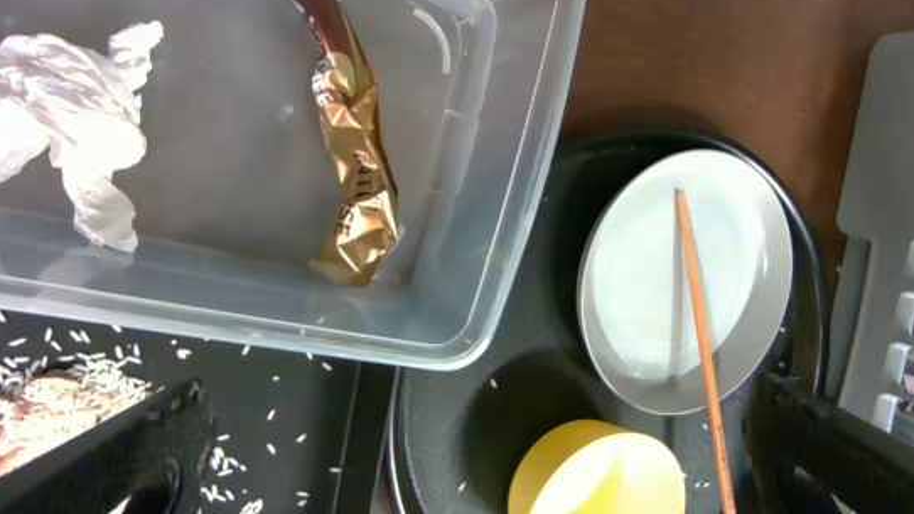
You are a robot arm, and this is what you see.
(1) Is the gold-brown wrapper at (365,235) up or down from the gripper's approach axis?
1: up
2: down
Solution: 2: down
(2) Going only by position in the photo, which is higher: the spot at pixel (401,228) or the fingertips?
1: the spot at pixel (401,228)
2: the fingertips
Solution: 1: the spot at pixel (401,228)
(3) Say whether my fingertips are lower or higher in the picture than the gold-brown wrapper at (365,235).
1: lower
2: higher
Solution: 1: lower
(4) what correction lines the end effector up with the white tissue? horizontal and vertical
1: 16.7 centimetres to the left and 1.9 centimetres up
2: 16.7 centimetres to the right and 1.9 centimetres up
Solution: 1: 16.7 centimetres to the left and 1.9 centimetres up
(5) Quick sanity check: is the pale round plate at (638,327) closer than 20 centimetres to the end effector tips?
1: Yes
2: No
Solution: 2: No
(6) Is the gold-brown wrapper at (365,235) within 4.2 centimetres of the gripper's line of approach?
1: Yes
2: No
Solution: 2: No
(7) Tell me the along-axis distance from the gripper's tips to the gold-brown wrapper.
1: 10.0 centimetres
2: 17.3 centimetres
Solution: 2: 17.3 centimetres
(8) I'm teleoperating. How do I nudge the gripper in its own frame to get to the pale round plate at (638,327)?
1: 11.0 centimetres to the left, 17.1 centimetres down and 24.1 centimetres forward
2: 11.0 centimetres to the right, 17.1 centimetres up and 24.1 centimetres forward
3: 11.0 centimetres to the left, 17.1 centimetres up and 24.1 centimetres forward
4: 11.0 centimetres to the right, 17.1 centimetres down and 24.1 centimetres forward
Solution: 4: 11.0 centimetres to the right, 17.1 centimetres down and 24.1 centimetres forward
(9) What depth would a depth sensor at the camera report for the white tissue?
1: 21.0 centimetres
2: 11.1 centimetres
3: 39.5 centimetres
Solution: 1: 21.0 centimetres
